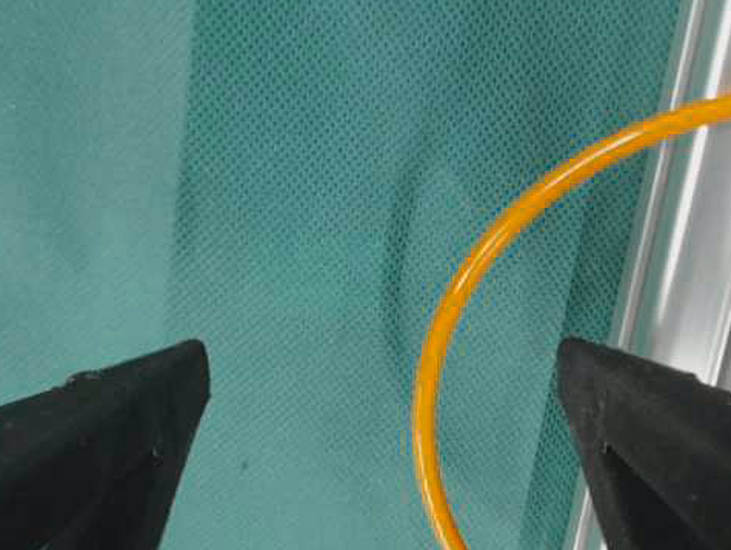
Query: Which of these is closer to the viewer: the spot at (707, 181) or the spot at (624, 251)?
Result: spot at (707, 181)
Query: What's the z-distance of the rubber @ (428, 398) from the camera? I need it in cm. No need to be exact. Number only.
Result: 19
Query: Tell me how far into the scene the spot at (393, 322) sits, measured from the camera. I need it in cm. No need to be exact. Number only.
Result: 21
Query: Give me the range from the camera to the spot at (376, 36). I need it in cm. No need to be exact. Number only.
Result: 20
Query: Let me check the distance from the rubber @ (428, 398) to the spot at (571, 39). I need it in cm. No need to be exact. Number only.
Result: 7
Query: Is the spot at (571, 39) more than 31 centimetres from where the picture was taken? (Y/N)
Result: N.
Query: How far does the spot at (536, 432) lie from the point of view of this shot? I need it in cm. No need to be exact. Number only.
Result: 22
